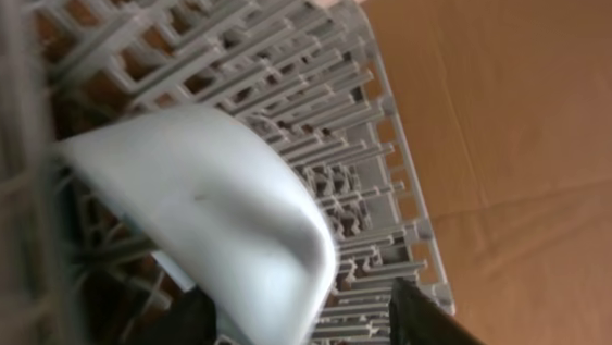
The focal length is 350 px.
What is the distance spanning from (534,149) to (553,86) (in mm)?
92

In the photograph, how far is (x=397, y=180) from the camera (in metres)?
0.541

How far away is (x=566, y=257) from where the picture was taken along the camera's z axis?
0.501m

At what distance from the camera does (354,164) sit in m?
0.549

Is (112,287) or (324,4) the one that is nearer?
(112,287)

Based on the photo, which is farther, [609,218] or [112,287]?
[609,218]

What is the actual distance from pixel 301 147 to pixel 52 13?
28.6 cm

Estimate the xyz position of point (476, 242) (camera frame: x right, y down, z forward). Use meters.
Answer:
(0.269, 0.110, 0.560)

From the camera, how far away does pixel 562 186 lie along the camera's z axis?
1.656 ft

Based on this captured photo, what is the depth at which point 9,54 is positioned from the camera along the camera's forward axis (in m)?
0.112

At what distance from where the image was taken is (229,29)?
34.4 centimetres

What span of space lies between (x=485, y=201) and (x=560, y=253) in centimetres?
11.8

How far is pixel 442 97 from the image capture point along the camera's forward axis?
58.6 centimetres

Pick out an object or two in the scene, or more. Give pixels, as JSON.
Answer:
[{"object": "light-blue bowl", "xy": [201, 193]}]

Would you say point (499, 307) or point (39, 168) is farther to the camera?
point (499, 307)

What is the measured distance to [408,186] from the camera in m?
0.534

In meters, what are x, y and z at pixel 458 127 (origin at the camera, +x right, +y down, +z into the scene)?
(0.244, -0.071, 0.574)

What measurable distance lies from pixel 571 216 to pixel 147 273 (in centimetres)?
54.9
